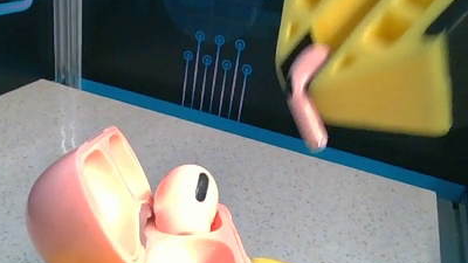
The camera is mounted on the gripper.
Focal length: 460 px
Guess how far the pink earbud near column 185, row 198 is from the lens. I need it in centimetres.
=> 9.9 cm
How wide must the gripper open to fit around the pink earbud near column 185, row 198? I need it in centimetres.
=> 1.5 cm
